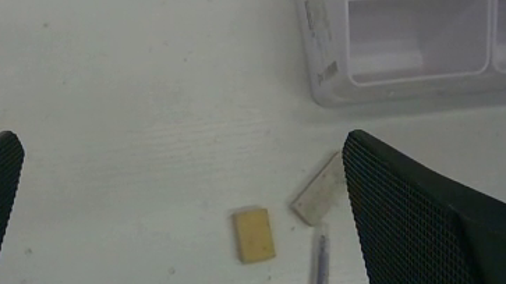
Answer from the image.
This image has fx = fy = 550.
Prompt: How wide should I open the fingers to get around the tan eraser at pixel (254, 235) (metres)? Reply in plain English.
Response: A gripper closing on the tan eraser at pixel (254, 235) needs an opening of about 0.025 m.

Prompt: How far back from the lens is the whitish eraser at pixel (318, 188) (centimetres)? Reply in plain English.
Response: From the viewpoint of this photo, the whitish eraser at pixel (318, 188) is 36.7 cm away.

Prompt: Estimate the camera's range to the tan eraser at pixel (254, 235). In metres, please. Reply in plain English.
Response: From where the picture was taken, the tan eraser at pixel (254, 235) is about 0.354 m away.

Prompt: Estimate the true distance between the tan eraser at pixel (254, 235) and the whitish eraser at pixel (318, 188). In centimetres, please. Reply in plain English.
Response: The 3D distance between the tan eraser at pixel (254, 235) and the whitish eraser at pixel (318, 188) comes to 5.4 cm.

